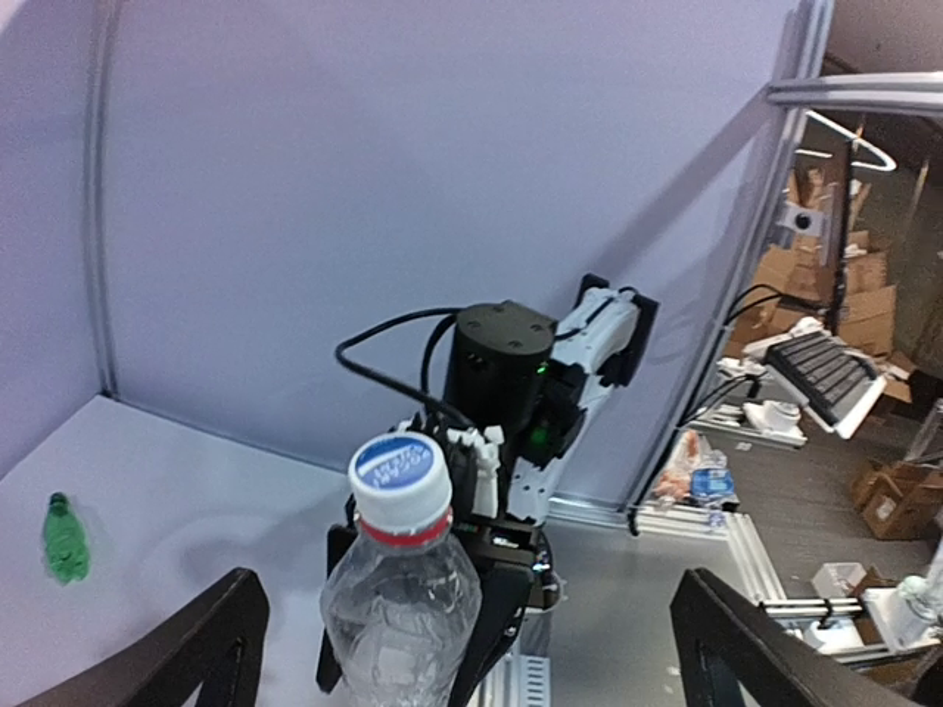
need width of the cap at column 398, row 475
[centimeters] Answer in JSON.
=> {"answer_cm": 2.8}
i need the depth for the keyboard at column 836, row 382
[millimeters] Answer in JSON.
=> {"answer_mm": 604}
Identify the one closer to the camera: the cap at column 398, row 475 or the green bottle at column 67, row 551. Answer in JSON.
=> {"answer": "cap"}
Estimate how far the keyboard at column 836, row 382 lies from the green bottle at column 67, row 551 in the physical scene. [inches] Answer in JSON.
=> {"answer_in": 41.9}
